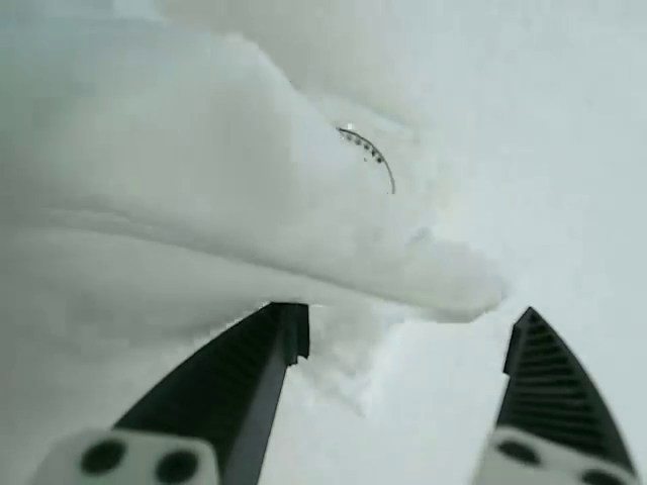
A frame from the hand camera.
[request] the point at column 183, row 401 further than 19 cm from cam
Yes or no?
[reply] No.
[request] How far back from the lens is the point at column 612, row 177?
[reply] Approximately 14.8 cm.
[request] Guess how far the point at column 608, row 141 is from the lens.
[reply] Approximately 14.4 cm.
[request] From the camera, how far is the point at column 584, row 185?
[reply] Approximately 14.8 cm.
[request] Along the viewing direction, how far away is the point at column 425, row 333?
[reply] Approximately 16.5 cm.
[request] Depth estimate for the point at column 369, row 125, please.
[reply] Approximately 14.6 cm.
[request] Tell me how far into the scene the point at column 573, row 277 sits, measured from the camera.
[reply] Approximately 15.8 cm.
